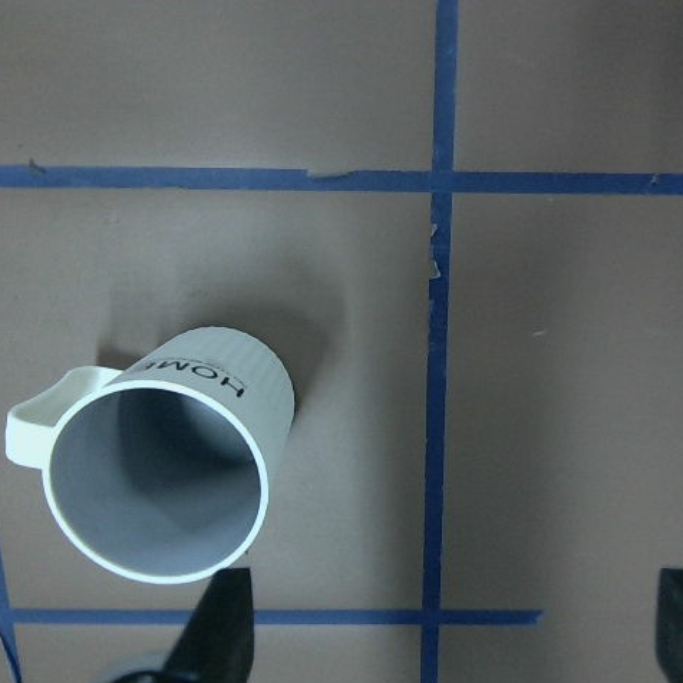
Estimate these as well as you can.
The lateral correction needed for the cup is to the left.
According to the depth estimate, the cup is 32.9 centimeters from the camera.
